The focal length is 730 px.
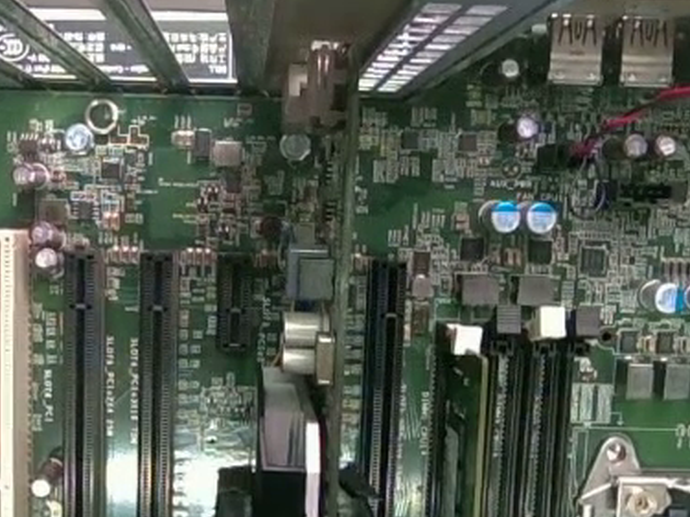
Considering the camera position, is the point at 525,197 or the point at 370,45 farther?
the point at 525,197

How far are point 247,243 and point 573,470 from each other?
112mm

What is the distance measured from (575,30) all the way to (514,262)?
6.1 centimetres

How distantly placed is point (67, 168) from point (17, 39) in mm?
58

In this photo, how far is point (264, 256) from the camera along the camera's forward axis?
0.197 m

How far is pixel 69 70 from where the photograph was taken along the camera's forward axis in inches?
6.56

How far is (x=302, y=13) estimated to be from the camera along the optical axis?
0.363 feet

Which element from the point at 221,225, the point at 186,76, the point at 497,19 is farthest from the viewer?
the point at 221,225

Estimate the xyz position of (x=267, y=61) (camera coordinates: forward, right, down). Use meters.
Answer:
(0.151, -0.016, -0.041)

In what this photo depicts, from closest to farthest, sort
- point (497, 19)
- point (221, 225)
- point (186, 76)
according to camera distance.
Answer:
point (497, 19) < point (186, 76) < point (221, 225)

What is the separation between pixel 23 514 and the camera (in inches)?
7.35

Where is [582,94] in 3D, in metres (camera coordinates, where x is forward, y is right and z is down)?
(0.203, 0.063, -0.044)

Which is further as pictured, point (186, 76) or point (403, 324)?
point (403, 324)

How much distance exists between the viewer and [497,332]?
0.188 metres

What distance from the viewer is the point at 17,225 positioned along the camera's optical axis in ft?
0.617

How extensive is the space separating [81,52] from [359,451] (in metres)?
0.127

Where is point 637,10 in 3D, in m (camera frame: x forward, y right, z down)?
(0.178, 0.068, -0.058)

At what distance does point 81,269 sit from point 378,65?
0.096 meters

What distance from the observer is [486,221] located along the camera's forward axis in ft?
0.656

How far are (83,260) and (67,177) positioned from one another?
0.076ft

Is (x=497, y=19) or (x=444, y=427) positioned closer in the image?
(x=497, y=19)

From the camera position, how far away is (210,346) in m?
0.197

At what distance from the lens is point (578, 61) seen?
188 mm
